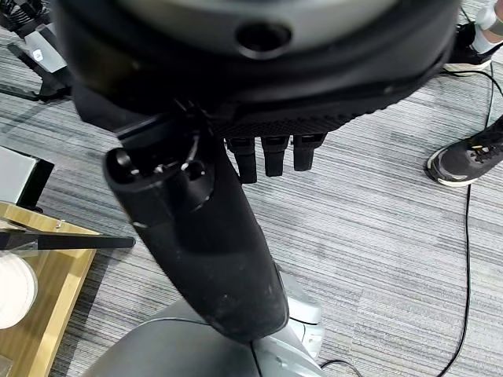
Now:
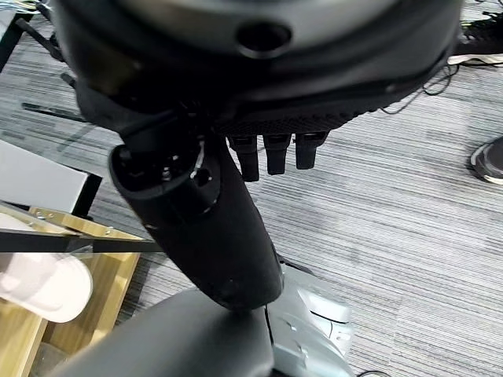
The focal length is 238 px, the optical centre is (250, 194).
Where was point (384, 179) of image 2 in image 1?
[351, 177]
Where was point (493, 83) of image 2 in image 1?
[453, 91]
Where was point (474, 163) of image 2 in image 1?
[429, 167]
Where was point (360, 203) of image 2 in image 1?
[328, 199]
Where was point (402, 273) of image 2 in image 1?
[363, 267]
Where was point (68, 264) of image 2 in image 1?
[8, 263]
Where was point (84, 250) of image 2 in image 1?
[28, 247]
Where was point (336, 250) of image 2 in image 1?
[304, 245]
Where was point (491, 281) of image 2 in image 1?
[441, 274]
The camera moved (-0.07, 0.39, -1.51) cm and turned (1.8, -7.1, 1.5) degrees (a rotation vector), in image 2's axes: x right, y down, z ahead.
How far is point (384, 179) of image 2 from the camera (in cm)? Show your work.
Same point in image 1: (351, 177)
Lens distortion: small
Corrected for the turn = (351, 177) rotated by (-1.8, 7.1, -1.5) degrees = (387, 180)
Parallax in x = 387 - 384 = 3 px, too small to triangulate
Depth by eye ≈ 61.9 cm
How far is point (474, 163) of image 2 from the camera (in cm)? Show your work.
Same point in image 1: (429, 167)
Lens distortion: small
Corrected for the turn = (429, 167) rotated by (-1.8, 7.1, -1.5) degrees = (479, 166)
Parallax in x = 479 - 474 = 5 px, too small to triangulate
Depth by eye ≈ 57.9 cm
